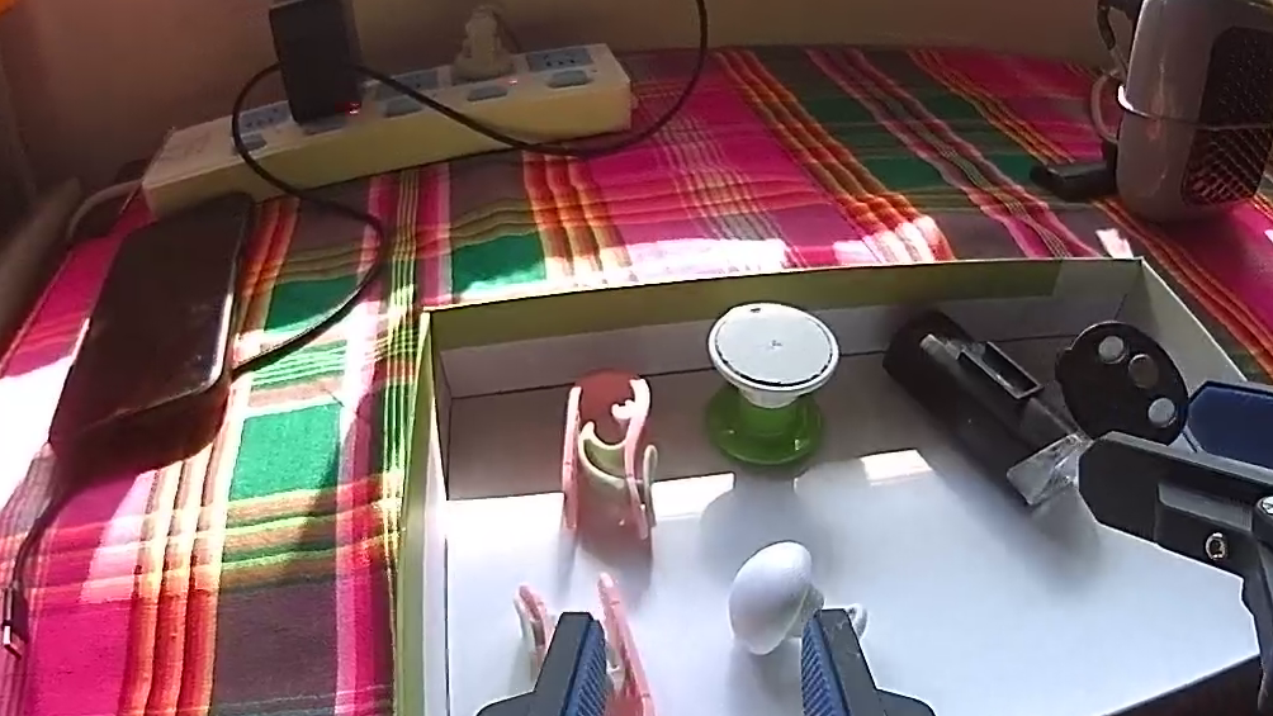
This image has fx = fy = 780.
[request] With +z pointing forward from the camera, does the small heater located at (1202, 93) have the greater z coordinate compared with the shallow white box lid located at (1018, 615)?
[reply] yes
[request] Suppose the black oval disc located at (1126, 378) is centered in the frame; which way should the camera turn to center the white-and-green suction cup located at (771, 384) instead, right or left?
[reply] left
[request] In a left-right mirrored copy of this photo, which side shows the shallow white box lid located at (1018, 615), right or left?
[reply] left
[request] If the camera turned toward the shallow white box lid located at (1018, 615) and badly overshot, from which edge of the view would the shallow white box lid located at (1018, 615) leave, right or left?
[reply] left
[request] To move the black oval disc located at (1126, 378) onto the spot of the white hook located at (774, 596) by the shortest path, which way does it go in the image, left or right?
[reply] left
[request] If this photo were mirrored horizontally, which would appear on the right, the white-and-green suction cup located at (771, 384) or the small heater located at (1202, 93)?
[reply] the white-and-green suction cup
